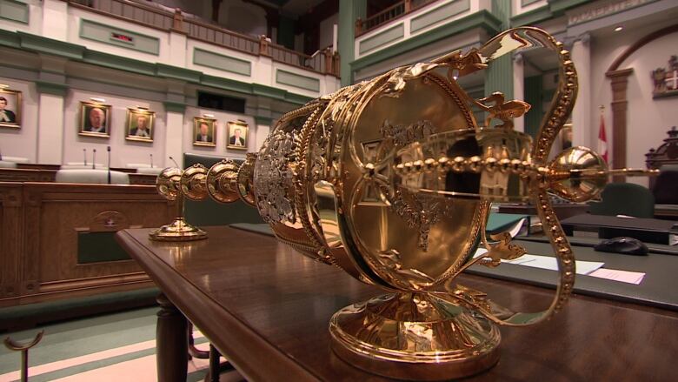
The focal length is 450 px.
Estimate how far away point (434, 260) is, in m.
0.605
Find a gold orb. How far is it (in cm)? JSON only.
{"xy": [578, 174], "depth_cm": 48.6}
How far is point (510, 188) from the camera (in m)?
0.486
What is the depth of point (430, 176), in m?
0.494
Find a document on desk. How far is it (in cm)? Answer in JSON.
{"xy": [547, 262], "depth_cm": 92.2}
